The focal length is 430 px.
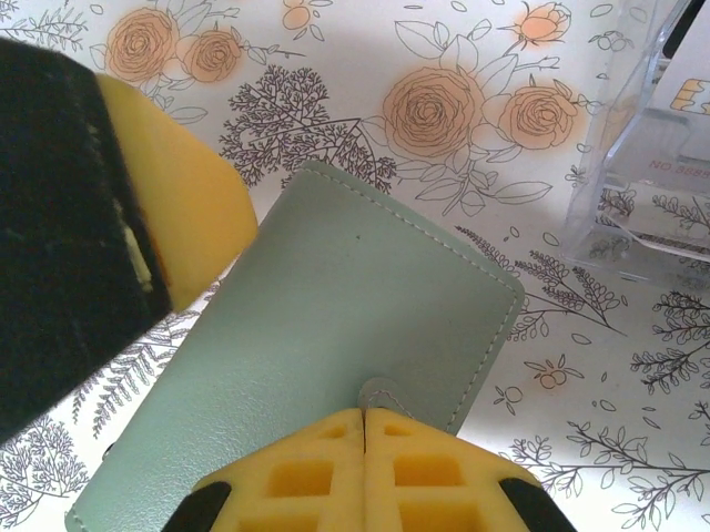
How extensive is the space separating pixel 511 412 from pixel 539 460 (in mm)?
18

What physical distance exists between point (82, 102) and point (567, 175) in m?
0.155

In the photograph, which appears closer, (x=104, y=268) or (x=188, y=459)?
(x=104, y=268)

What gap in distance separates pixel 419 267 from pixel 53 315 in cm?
7.5

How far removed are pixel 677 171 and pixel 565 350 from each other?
0.067 metres

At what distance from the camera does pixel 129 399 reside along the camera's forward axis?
0.602 feet

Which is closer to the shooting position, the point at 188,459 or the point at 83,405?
the point at 188,459

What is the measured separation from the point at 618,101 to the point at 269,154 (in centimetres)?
13.4

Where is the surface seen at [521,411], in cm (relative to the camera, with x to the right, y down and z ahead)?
(5.8, 5.2, 15.2)

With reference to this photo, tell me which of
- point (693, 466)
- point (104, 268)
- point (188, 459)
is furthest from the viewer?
point (693, 466)

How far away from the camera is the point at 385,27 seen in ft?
0.605

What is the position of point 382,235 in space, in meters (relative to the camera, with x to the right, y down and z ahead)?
(0.006, -0.007, 0.107)

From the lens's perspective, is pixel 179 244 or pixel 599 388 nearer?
pixel 179 244

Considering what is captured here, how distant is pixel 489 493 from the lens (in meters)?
0.060

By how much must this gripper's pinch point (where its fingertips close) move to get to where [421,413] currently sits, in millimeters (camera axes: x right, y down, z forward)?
(13, -1, 7)

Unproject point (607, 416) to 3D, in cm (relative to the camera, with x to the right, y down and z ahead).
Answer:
(8.5, 5.2, 14.7)

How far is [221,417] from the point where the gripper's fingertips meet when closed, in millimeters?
34

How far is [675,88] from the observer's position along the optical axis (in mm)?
110

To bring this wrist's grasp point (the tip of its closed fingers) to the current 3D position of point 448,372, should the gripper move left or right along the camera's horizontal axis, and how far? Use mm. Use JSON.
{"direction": "right", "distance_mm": 21}

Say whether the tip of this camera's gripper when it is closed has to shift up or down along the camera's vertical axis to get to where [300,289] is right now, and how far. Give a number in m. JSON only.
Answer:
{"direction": "up", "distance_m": 0.030}

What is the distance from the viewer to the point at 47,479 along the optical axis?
0.186m

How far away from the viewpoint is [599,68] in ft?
0.538

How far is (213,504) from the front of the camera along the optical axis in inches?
2.29

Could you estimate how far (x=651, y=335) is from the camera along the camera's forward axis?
147mm

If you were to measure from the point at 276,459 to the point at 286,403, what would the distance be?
0.094 ft

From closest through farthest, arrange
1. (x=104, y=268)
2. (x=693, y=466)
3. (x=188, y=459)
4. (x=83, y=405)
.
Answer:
(x=104, y=268) < (x=188, y=459) < (x=693, y=466) < (x=83, y=405)

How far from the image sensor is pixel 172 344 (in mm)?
183
